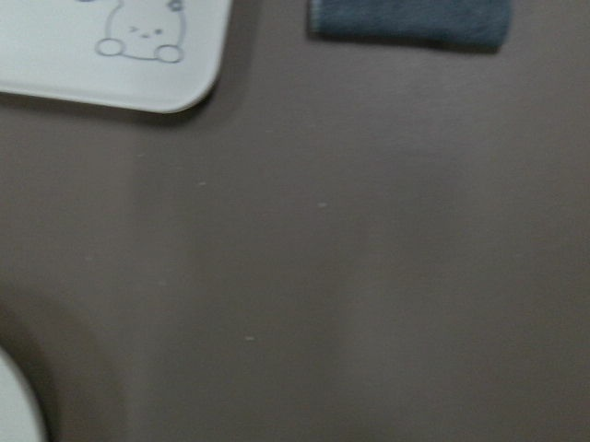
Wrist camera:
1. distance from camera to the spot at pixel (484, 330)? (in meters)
0.258 m
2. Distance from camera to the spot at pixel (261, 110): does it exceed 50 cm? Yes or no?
no
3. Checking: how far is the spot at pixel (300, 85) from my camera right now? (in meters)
0.272 m
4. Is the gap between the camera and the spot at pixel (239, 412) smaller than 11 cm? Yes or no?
no
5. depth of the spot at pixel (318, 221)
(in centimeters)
26.9 cm
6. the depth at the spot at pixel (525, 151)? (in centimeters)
26.1 cm
